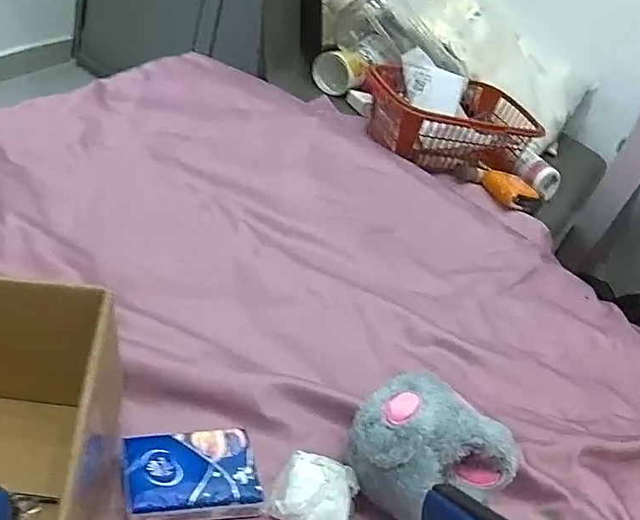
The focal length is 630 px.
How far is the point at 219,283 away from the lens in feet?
1.45

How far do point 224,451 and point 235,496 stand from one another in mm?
28

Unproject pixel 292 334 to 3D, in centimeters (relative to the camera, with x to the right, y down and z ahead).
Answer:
(-1.9, 5.0, 42.1)

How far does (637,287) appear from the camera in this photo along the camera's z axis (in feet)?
3.19

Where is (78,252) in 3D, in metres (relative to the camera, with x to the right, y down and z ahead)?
(-0.172, -0.008, 0.429)

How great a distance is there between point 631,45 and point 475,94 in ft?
1.10

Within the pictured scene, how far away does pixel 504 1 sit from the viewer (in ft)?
3.15

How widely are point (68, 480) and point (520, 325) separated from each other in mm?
386

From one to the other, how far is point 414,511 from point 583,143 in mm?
847

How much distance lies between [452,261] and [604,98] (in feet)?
1.92

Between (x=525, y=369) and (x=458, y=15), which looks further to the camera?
(x=458, y=15)

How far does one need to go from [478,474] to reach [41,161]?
0.41m

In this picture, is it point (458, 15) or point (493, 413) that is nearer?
point (493, 413)

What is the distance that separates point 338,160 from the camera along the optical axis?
23.64 inches

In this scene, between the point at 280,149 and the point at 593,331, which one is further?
the point at 280,149

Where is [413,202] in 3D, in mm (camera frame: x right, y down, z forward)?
(88, -54, 584)

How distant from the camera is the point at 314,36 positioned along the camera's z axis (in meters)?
0.81

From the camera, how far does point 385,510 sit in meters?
0.31

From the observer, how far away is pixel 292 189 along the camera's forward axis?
21.55 inches

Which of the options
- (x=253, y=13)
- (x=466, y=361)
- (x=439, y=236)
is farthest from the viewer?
(x=253, y=13)

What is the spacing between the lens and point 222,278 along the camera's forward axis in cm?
44.7

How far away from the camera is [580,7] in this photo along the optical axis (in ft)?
2.92

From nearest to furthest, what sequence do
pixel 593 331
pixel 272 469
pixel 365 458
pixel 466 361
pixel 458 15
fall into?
pixel 365 458 < pixel 272 469 < pixel 466 361 < pixel 593 331 < pixel 458 15
